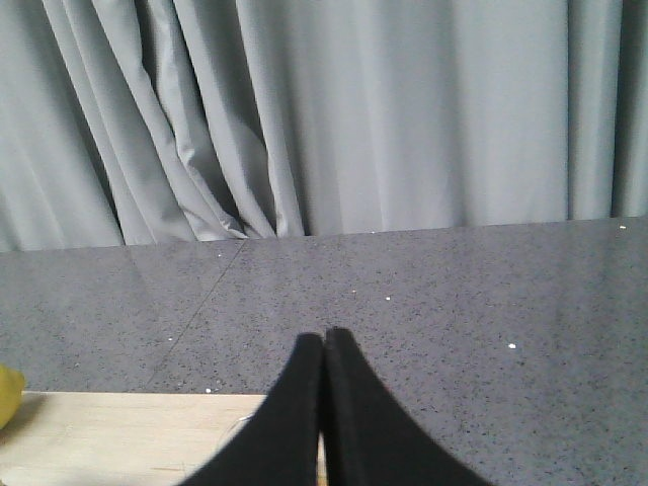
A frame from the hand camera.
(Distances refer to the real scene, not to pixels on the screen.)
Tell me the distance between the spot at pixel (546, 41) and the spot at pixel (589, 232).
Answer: They're about 0.227 metres apart.
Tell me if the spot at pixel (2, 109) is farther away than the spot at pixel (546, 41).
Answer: yes
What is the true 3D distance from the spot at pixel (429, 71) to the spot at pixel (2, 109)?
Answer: 0.585 metres or so.
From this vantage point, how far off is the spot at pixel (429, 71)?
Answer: Roughly 0.590 metres from the viewpoint.
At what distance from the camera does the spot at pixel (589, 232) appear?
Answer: Roughly 0.595 metres.
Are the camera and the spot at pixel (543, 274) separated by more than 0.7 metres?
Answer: no
